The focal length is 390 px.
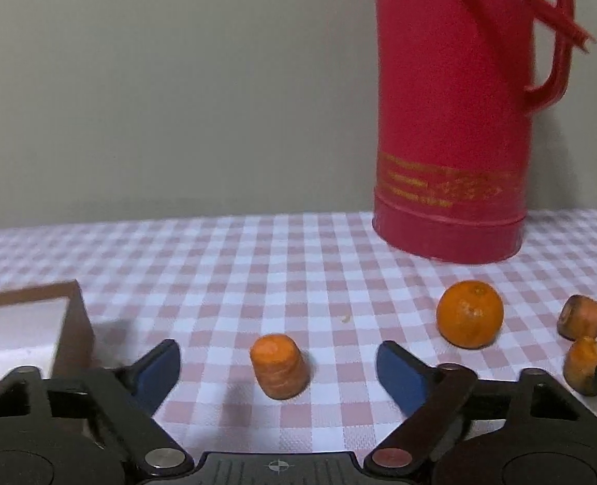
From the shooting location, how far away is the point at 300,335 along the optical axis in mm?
235

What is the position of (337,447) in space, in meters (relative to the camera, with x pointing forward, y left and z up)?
(0.158, -0.019, -0.093)

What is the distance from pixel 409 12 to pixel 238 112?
222 mm

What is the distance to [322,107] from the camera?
16.09 inches

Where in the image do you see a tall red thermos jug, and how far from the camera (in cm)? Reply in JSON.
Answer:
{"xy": [455, 92], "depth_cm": 26.0}

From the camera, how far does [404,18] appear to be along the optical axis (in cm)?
26.0

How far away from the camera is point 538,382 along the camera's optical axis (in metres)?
0.083

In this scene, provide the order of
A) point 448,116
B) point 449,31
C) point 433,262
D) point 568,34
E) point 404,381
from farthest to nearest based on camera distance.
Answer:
point 433,262
point 448,116
point 449,31
point 568,34
point 404,381

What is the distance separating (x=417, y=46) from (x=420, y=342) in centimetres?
21.7

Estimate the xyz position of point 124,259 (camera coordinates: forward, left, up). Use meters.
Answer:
(0.334, 0.161, -0.015)

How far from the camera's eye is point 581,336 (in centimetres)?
19.5

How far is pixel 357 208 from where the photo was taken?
45.5 cm

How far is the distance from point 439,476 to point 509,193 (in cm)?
29.3

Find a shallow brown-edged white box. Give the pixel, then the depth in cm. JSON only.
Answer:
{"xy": [70, 309], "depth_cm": 18.4}

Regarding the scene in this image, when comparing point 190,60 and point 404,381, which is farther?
point 190,60

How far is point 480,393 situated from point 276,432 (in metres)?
0.113

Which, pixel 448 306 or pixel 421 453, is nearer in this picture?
pixel 421 453

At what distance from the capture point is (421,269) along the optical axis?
0.302m

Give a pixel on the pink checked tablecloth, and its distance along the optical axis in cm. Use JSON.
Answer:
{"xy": [228, 258], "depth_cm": 33.1}

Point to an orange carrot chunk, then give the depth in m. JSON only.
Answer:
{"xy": [279, 373], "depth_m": 0.181}

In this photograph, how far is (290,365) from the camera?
0.184 metres
